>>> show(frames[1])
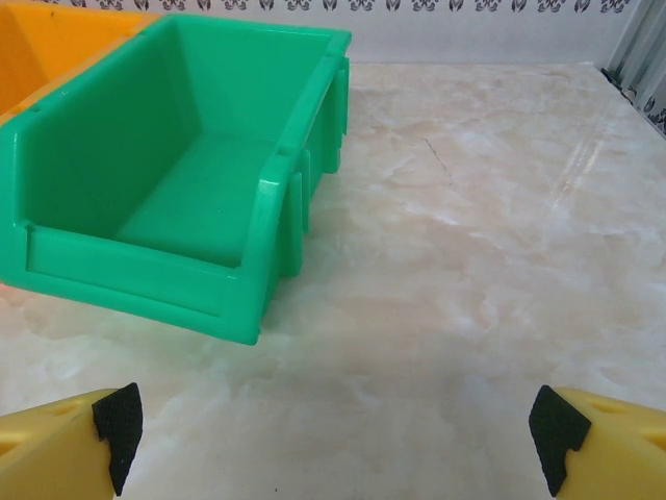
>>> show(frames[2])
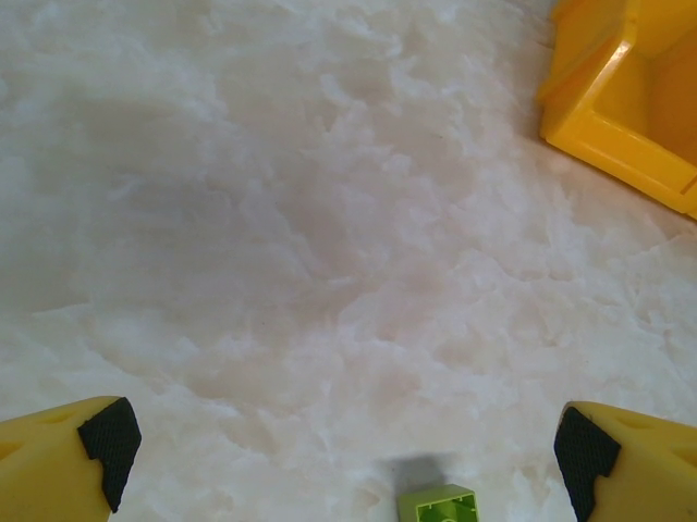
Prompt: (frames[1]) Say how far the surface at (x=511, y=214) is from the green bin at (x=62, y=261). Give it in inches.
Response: 9.4 in

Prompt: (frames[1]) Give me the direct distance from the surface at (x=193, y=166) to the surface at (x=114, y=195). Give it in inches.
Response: 2.5 in

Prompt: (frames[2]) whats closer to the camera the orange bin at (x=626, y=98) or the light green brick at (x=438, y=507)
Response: The light green brick

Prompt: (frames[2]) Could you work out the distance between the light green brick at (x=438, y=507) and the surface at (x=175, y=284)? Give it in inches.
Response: 6.6 in

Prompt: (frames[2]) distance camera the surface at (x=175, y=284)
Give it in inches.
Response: 8.1 in

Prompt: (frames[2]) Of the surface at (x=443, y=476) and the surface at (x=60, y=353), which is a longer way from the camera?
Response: The surface at (x=443, y=476)

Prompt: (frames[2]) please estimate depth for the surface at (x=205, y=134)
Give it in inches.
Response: 9.1 in

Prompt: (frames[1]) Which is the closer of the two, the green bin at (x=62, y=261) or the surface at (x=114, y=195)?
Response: The green bin at (x=62, y=261)

